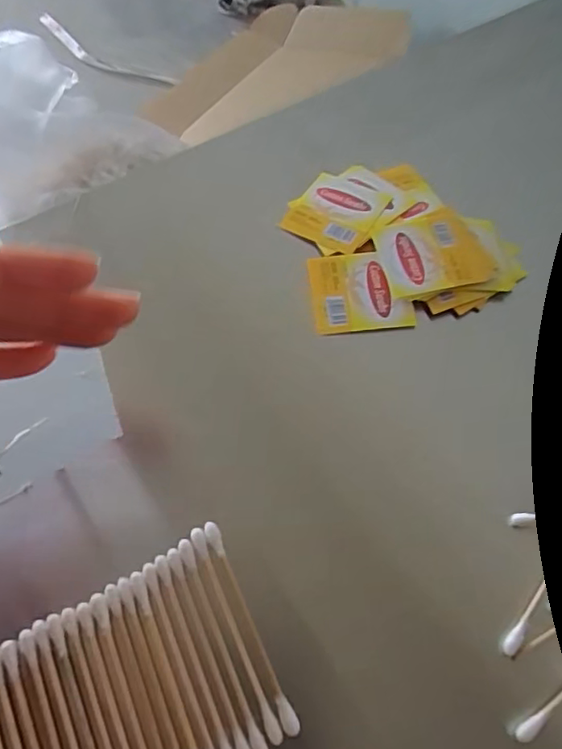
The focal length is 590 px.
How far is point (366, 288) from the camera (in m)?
0.262
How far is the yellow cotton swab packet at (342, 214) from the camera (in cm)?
28.7
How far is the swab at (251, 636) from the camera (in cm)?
20.1
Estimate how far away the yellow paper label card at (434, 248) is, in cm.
27.2
